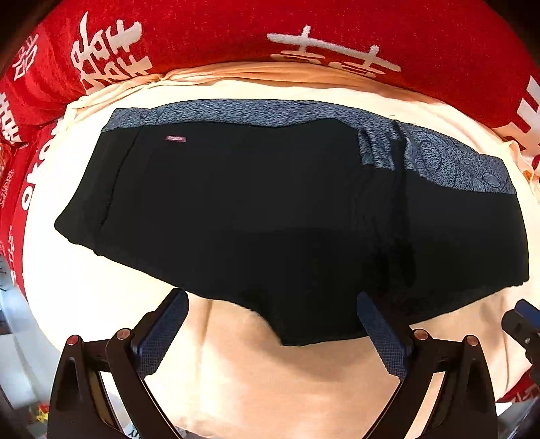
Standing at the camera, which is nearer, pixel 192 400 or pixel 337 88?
pixel 192 400

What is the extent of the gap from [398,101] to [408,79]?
39 millimetres

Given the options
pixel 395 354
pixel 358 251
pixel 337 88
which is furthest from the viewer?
pixel 337 88

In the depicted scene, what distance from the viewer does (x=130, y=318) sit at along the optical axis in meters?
0.185

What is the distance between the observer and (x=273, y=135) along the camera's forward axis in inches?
7.20

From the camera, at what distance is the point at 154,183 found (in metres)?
0.180

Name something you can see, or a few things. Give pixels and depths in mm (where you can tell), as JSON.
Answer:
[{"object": "blue-grey patterned waistband", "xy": [304, 113]}, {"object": "black pants", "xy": [270, 216]}, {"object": "cream cloth", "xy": [263, 378], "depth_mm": 155}]

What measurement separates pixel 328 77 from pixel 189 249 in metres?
0.265

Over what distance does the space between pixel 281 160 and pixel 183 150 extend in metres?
0.100

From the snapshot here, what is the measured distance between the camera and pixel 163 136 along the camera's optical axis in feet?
0.627

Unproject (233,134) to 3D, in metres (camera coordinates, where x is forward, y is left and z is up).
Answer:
(0.185, 0.036, 0.094)

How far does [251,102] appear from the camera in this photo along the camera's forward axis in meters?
0.191

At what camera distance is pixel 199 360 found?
0.163m

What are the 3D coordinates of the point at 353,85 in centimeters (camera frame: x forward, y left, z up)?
(21.3, -11.2, 19.5)

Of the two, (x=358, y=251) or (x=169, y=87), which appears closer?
(x=358, y=251)

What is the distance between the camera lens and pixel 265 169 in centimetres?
17.4

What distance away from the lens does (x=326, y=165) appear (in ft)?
0.561

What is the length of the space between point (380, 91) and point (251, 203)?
0.240 metres
